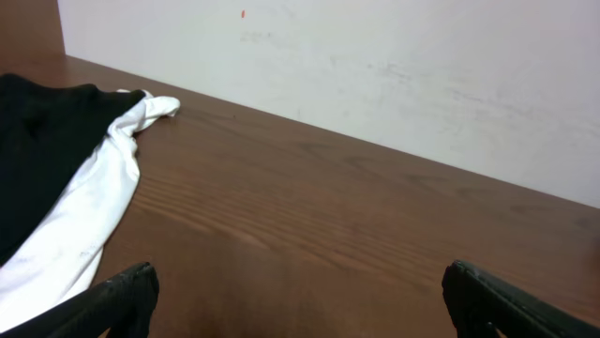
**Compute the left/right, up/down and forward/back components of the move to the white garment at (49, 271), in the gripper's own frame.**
198 mm to the left, 104 mm down and 106 mm forward.

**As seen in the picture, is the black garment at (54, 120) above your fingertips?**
Yes.

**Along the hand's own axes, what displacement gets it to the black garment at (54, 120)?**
313 mm to the left, 40 mm down and 297 mm forward.

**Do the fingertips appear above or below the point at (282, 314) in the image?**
Above.

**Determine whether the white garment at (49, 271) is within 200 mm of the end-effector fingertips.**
No.

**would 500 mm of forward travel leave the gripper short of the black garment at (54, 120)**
No.

